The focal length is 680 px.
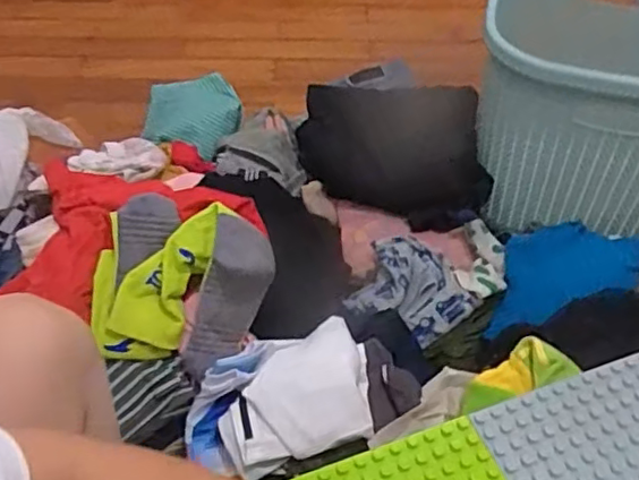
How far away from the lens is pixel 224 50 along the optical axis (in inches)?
61.57

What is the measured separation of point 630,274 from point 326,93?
55.9 centimetres

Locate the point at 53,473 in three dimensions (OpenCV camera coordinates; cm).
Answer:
(-15.0, 13.2, 38.2)

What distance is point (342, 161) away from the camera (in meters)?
1.132

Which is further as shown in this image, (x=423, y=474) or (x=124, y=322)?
(x=124, y=322)

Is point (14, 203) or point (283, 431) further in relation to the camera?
point (14, 203)

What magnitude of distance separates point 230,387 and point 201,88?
27.50 inches

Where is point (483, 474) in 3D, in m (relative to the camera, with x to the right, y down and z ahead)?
(0.134, 0.192, 0.552)

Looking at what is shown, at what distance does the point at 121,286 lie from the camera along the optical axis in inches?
31.26

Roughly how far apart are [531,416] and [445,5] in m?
1.464

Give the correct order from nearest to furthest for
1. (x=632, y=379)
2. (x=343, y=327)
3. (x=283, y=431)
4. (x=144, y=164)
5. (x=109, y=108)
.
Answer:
(x=632, y=379)
(x=283, y=431)
(x=343, y=327)
(x=144, y=164)
(x=109, y=108)

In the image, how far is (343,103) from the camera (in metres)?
1.137

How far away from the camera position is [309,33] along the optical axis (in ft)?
5.591

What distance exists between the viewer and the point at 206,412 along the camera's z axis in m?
0.801

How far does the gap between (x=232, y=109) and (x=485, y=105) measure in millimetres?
483

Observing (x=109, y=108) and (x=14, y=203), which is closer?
(x=14, y=203)

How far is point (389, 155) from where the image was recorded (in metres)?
1.116

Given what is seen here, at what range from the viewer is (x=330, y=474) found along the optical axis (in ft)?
1.815

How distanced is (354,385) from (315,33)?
3.815ft

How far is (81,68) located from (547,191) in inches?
42.32

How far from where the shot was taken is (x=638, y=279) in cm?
88.9

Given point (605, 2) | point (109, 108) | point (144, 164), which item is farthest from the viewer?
point (109, 108)

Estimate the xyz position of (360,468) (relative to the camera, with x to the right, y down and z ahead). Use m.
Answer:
(0.034, 0.188, 0.557)
